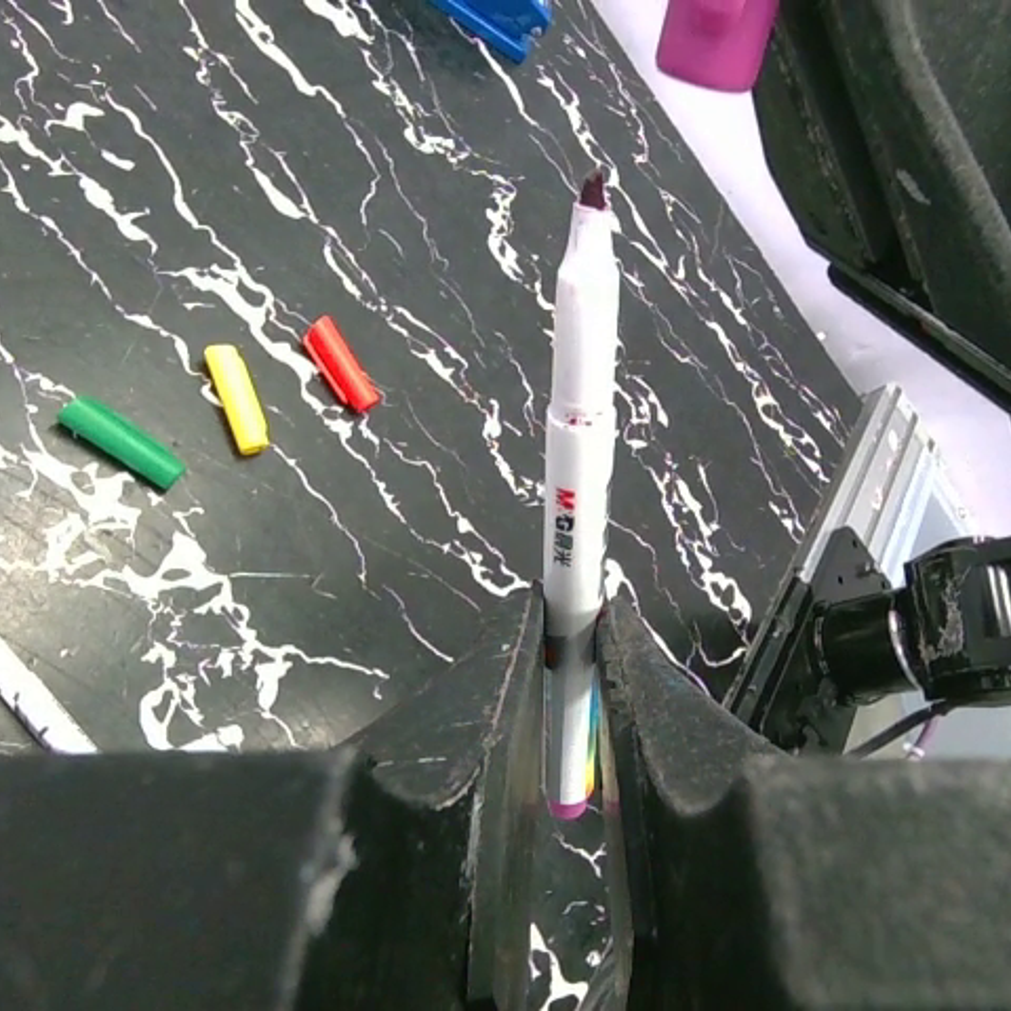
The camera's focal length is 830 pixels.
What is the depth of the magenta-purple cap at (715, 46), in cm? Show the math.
Actual size ~ 1.1 cm
Edges: (658, 46), (765, 46)
Size in pixels = 765 - 658 = 107 px
Distance from the camera = focal length * actual size / size in pixels = 830 * 1.1 / 107 = 8.5 cm
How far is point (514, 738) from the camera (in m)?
0.097
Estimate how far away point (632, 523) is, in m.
0.451
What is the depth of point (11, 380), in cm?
27.2
